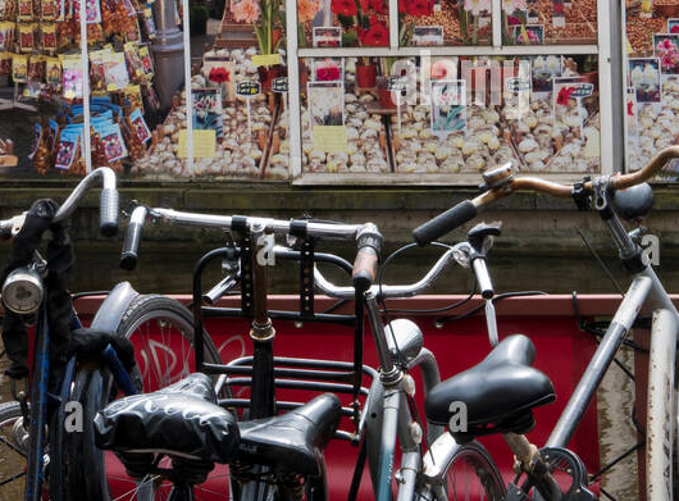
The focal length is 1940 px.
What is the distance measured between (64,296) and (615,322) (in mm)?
1260

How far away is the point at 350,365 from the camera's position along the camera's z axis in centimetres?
437

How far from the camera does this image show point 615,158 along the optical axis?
552 inches

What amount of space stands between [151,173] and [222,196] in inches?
27.5

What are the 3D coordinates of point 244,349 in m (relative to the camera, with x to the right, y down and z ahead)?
(-0.27, 0.28, 5.50)

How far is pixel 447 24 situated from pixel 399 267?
1830 millimetres

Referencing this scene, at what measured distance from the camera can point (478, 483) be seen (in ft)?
14.0

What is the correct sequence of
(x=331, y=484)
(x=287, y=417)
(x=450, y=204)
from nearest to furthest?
(x=287, y=417) → (x=331, y=484) → (x=450, y=204)

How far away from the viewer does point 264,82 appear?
1477 cm

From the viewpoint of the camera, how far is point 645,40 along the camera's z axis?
45.8 ft

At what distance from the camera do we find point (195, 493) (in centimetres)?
516

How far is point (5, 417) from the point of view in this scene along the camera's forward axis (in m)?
4.82

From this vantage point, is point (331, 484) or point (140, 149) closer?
point (331, 484)

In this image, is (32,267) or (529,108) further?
(529,108)

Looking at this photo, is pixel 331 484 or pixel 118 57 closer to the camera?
pixel 331 484

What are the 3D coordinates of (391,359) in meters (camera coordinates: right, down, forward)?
(0.11, 0.22, 4.03)

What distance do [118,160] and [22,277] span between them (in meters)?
10.9

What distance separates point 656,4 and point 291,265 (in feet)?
11.2

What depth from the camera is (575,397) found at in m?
4.15

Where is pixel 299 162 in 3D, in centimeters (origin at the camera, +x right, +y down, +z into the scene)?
(-30, -67, 1472)

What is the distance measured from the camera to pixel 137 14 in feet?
49.1

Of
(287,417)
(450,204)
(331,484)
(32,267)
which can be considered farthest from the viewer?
(450,204)

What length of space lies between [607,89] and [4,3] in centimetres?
478
